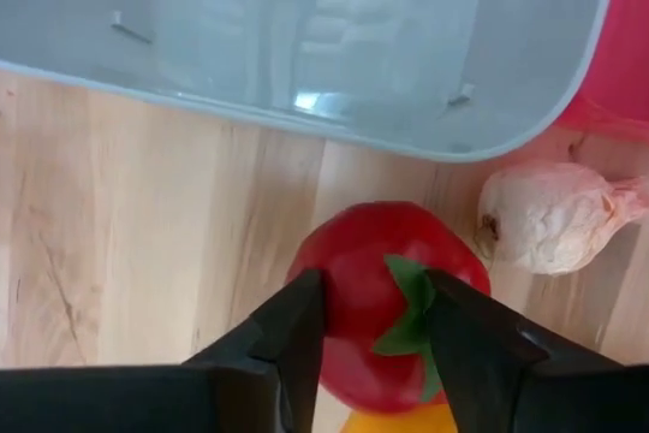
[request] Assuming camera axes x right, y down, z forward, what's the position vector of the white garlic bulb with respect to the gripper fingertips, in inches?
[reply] (2.2, -0.9, 0.4)
